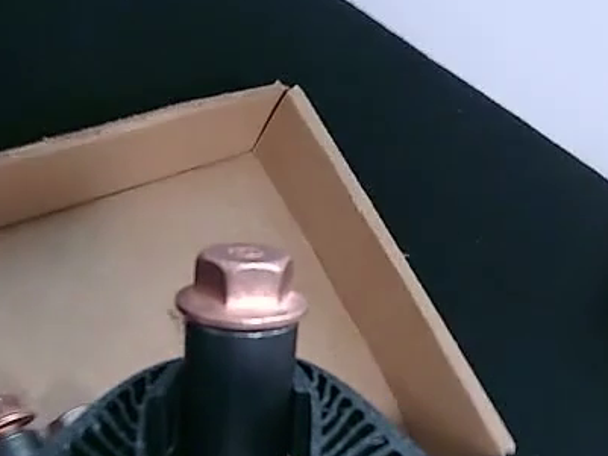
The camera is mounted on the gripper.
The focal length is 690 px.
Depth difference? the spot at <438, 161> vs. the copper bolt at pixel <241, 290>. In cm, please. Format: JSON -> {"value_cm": 24.6}
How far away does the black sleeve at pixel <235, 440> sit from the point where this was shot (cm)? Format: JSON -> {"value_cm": 11.6}
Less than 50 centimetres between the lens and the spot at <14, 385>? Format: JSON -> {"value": true}
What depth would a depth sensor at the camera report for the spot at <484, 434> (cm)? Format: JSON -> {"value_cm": 24.6}
